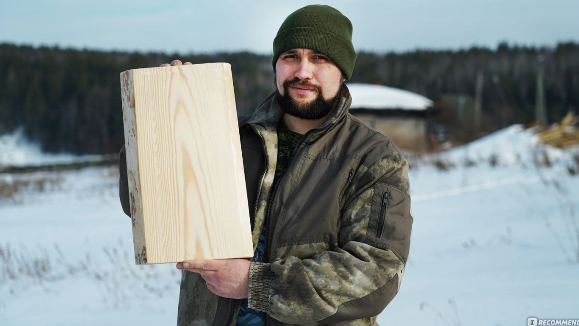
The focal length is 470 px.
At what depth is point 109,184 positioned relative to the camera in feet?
62.0

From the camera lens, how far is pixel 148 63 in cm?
6685

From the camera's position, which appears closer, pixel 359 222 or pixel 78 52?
pixel 359 222

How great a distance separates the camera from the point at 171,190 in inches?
65.5

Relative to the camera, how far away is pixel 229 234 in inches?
65.9

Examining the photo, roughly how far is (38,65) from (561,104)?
71009 mm

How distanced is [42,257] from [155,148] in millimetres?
6383

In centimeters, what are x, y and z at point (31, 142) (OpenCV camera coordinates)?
(-3103, -250, 5618)

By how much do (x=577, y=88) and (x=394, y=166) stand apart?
70212mm

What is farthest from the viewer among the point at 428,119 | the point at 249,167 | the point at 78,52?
the point at 78,52

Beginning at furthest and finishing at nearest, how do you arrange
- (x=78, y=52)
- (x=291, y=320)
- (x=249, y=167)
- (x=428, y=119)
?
(x=78, y=52) > (x=428, y=119) > (x=249, y=167) > (x=291, y=320)

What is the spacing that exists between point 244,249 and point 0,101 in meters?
68.5

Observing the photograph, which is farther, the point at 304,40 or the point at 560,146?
the point at 560,146

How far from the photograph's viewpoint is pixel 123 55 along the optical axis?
248ft

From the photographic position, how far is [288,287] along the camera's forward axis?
164 cm

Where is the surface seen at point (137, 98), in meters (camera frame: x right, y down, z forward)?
(-0.55, -0.23, 1.70)

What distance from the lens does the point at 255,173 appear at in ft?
6.59

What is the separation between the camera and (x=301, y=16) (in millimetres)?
2114

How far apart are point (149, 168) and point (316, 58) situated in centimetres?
89

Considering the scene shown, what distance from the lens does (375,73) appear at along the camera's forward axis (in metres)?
77.0

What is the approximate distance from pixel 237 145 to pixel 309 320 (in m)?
0.68

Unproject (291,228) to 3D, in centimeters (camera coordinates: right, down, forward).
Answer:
(1, 25, 180)
